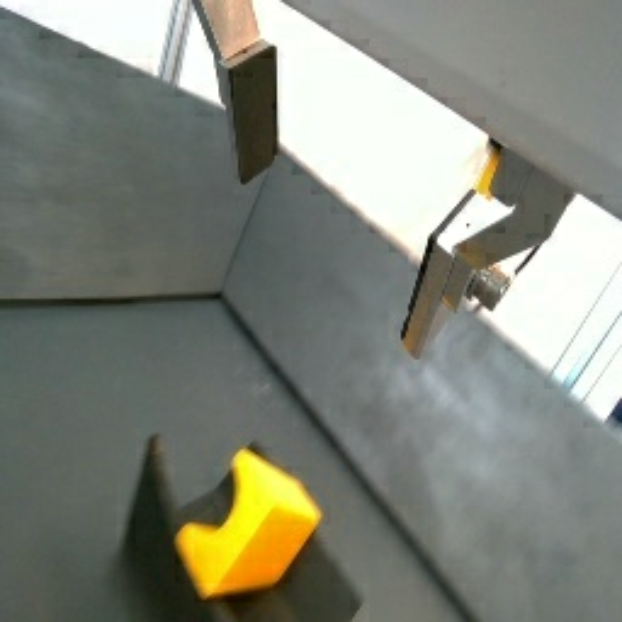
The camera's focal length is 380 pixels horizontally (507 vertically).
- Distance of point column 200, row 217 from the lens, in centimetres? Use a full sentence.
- In camera coordinates, point column 200, row 217 has a depth of 49.7 cm.
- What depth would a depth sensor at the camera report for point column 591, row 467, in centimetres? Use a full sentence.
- The z-distance from the camera to point column 591, row 467 is 36.2 cm.
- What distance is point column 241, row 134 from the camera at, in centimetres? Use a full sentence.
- In camera coordinates, point column 241, row 134 has a depth of 15.0 cm.
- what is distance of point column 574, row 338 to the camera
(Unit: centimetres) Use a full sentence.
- From where the picture was taken, point column 574, row 338 is about 46.1 cm away.
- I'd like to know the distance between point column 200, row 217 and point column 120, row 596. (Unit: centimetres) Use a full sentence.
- A straight line from point column 200, row 217 to point column 120, row 596 would be 35.2 cm long.
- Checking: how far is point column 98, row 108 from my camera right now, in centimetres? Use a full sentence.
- The photo places point column 98, row 108 at a depth of 40.6 cm.
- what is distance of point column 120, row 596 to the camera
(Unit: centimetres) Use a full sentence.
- Seen from the camera, point column 120, row 596 lies at a depth of 22.4 cm.
